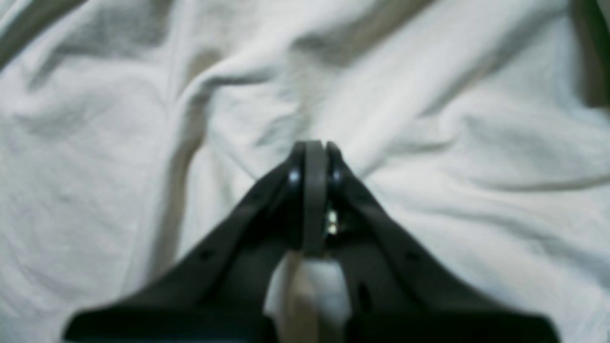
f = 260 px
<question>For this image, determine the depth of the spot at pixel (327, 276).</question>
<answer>Roughly 13.3 centimeters.</answer>
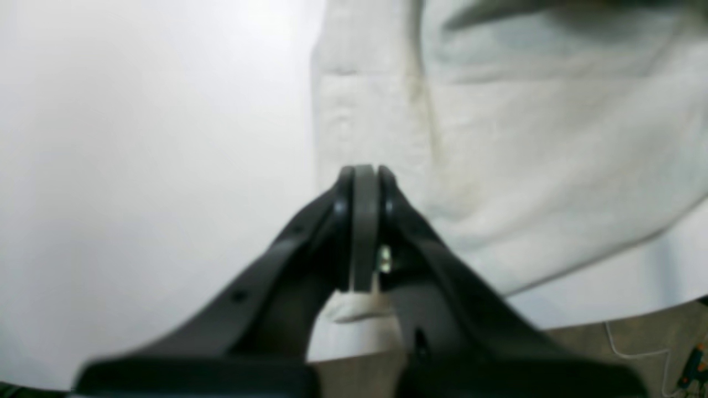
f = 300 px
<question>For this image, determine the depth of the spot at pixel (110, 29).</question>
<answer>Roughly 14.0 centimeters.</answer>
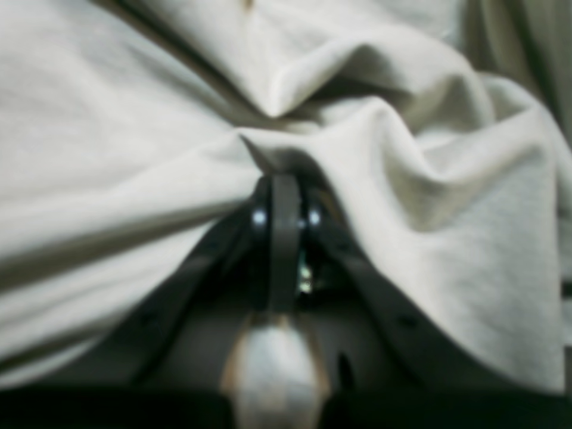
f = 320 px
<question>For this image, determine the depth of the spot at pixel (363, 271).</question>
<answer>Roughly 7.6 centimeters.</answer>
